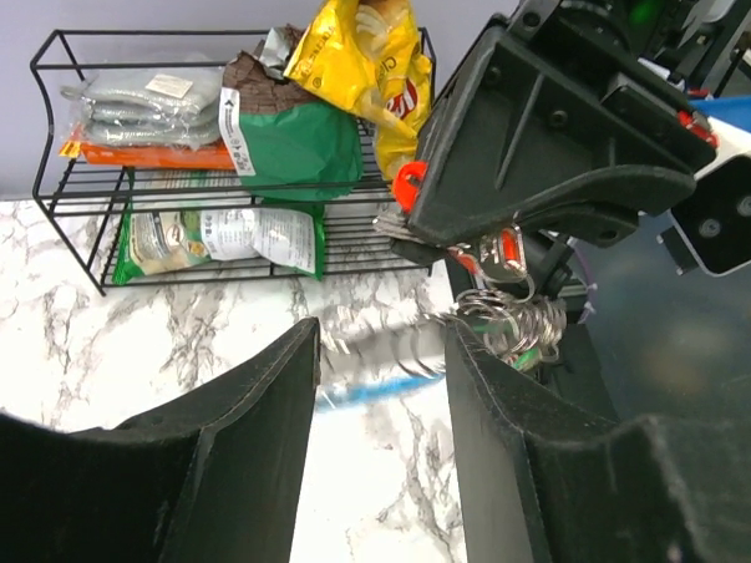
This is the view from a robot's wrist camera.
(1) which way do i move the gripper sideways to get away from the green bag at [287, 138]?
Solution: Right
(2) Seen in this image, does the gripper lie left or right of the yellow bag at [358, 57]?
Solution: Right
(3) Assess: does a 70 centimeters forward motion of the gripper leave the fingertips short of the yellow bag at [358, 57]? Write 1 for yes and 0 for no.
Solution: 0
